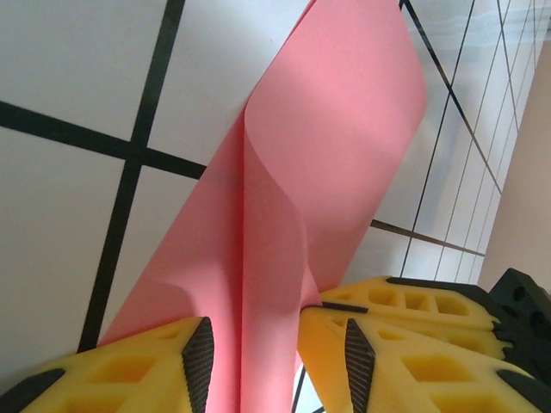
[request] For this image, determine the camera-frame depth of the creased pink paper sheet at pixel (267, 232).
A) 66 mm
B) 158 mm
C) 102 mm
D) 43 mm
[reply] C)
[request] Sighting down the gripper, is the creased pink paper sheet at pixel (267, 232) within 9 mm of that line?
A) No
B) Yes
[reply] A)
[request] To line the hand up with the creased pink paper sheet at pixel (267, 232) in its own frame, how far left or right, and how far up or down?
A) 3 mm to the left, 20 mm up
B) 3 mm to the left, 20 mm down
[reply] A)
